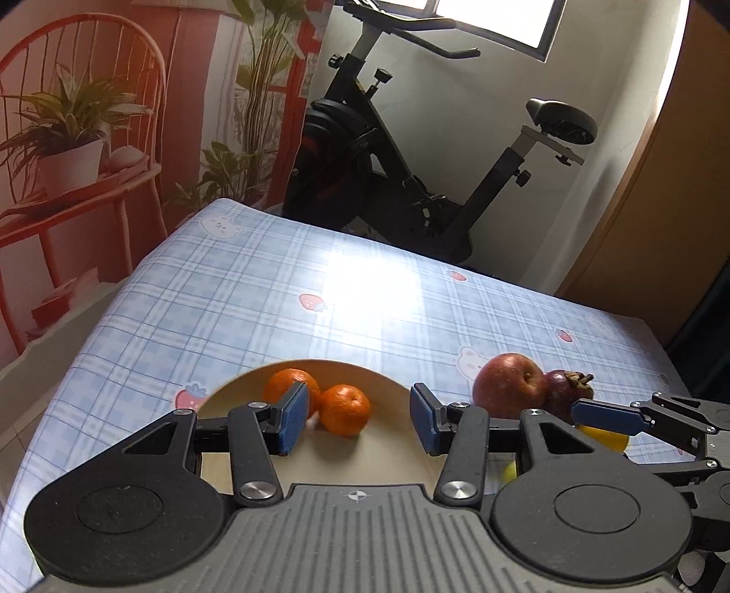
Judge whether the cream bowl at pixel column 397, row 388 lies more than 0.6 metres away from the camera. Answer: no
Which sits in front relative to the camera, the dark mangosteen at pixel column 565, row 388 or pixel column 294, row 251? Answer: the dark mangosteen at pixel column 565, row 388
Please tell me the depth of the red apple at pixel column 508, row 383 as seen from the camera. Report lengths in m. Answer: 0.252 metres
